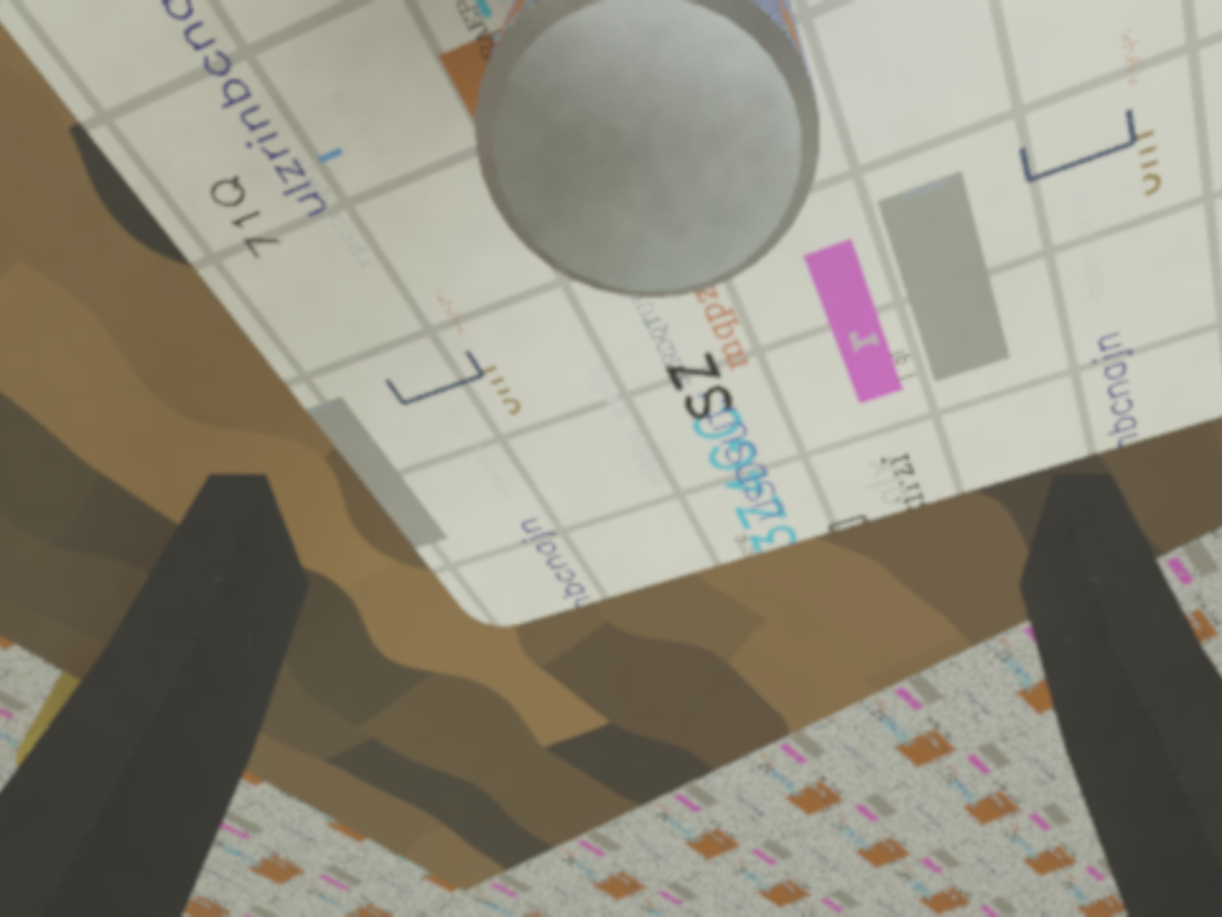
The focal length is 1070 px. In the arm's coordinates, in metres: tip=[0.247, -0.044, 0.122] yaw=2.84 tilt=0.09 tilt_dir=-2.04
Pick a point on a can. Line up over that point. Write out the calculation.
Can: at (647, 138)
Where the gripper would land: (668, 147)
Offset right in the picture ≈ -0.004 m
Offset up in the picture ≈ 0.001 m
Picture right, in the arm's axes = (cos(yaw), sin(yaw)) = (cos(2.84), sin(2.84)) = (-0.955, 0.297)
Picture up, in the arm's axes = (-sin(yaw), cos(yaw)) = (-0.297, -0.955)
Move = offset right × picture right + offset up × picture up = -0.004 × (-0.955, 0.297) + 0.001 × (-0.297, -0.955) = (0.004, -0.002) m
Goal = tip + move = (0.247, -0.044) + (0.004, -0.002) = (0.251, -0.046) m
Length of the move = √(0.004² + (-0.002)²) = 0.004 m
Already lined up (within 0.02 m)? 0.004 < 0.02, so yes
